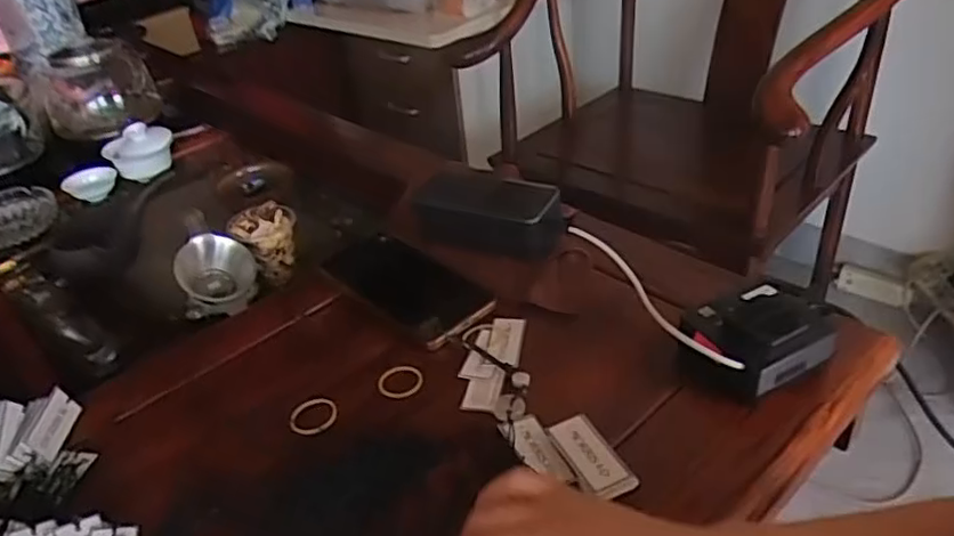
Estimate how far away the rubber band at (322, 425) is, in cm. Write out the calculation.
Edge pixels: (289, 417), (337, 417)
Real span ~ 3.4 cm
Apparent span = 337 - 289 = 48 px
Focal length ~ 710 px
Distance from the camera = focal length * real span / apparent span = 710 * 3.4 / 48 = 50.3 cm
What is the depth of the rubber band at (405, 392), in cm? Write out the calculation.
Edge pixels: (376, 382), (423, 382)
Real span ~ 3.4 cm
Apparent span = 423 - 376 = 47 px
Distance from the camera = focal length * real span / apparent span = 710 * 3.4 / 47 = 51.4 cm
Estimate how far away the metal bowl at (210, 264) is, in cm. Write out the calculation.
Edge pixels: (172, 268), (258, 268)
Real span ~ 8.0 cm
Apparent span = 258 - 172 = 86 px
Distance from the camera = focal length * real span / apparent span = 710 * 8.0 / 86 = 66.0 cm
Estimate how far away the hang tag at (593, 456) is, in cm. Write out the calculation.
Edge pixels: (559, 422), (620, 496)
Real span ~ 5.8 cm
Apparent span = sqrt((620 - 559)**2 + (496 - 422)**2) = 96 px
Distance from the camera = focal length * real span / apparent span = 710 * 5.8 / 96 = 42.9 cm
